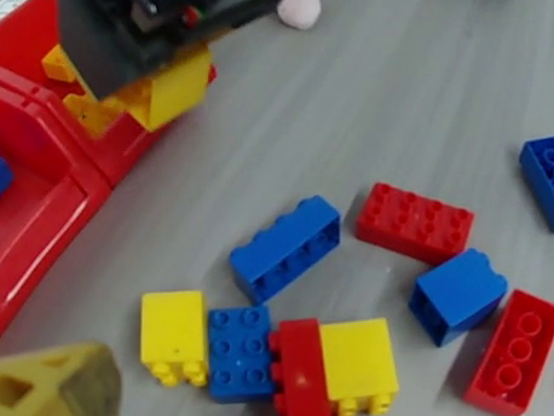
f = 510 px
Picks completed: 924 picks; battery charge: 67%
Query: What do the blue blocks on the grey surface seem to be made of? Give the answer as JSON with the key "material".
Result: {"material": "plastic"}
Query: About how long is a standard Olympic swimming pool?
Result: An Olympic swimming pool is 50 metres long.
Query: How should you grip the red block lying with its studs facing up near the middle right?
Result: Gently, by its long sides.
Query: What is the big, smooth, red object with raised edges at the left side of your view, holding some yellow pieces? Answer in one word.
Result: Bin
Query: I need the distance between the fingertips and the yellow brick located at 174,330. [millimetres]
Result: 162 millimetres
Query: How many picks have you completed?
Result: 924 picks.
